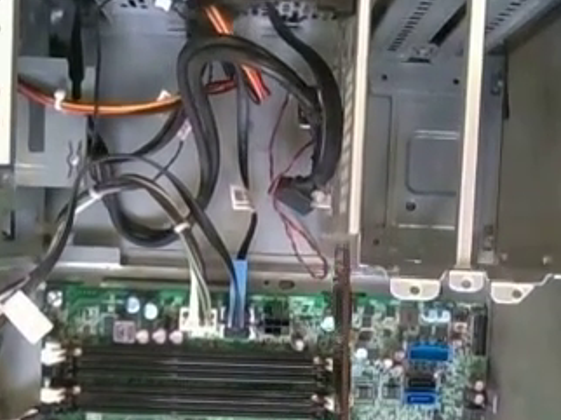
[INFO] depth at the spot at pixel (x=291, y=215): 378 mm
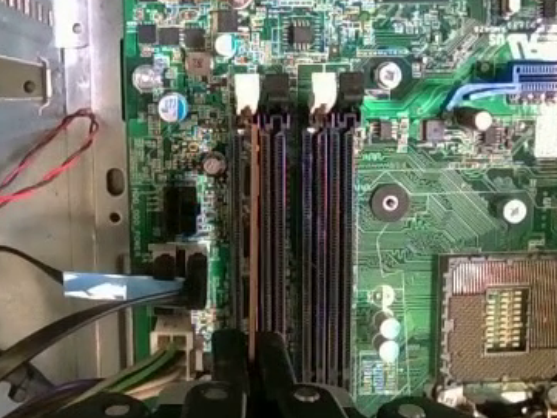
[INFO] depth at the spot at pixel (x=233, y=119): 177 mm
